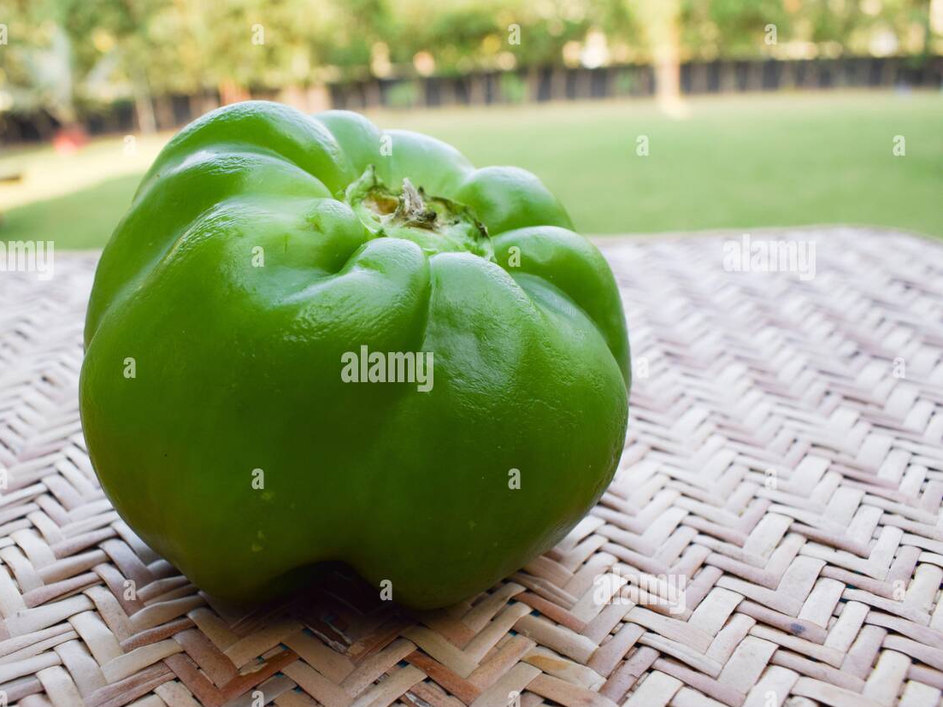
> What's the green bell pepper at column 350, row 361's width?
About 9.0 centimetres.
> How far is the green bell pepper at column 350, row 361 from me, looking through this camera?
Its depth is about 21.3 centimetres.
